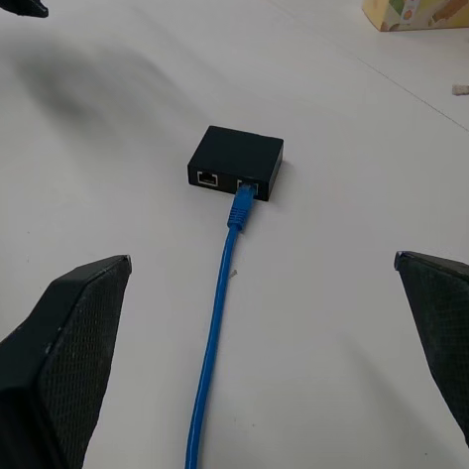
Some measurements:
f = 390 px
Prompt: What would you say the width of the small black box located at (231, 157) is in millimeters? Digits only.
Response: 56

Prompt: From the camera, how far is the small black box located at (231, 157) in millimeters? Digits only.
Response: 256

